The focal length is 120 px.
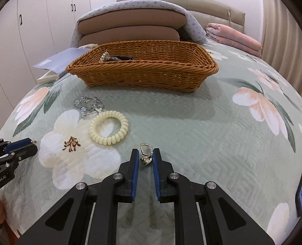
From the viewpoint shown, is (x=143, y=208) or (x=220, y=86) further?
(x=220, y=86)

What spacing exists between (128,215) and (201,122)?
0.146 m

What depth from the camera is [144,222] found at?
0.082 metres

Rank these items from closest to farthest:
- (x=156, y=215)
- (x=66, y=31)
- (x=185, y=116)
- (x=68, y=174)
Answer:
(x=156, y=215), (x=68, y=174), (x=185, y=116), (x=66, y=31)

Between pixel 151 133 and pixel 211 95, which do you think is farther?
pixel 211 95

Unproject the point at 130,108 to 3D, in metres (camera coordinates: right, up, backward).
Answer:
(-0.031, 0.021, -0.183)

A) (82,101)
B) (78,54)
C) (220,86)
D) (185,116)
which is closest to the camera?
(185,116)

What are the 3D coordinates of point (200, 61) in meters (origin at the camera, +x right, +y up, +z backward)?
(0.106, 0.129, -0.220)

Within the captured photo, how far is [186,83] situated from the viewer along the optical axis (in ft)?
0.621

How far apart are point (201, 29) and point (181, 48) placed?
1.590 ft

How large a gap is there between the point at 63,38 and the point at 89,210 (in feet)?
5.589

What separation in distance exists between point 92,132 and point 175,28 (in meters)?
0.730

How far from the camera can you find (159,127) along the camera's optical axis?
0.517 ft

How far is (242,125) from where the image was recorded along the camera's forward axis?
0.157 metres

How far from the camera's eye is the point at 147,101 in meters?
0.192

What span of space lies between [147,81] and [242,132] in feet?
0.596

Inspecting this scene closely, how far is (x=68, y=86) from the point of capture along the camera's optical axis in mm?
251

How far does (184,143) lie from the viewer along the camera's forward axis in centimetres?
14.1

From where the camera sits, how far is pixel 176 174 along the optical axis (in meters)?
0.081

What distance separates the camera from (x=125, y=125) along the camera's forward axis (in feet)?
0.510

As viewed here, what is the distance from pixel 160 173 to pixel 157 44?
315 mm

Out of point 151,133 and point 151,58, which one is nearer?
point 151,133

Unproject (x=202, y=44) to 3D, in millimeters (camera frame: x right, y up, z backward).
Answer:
(346, 507, -624)
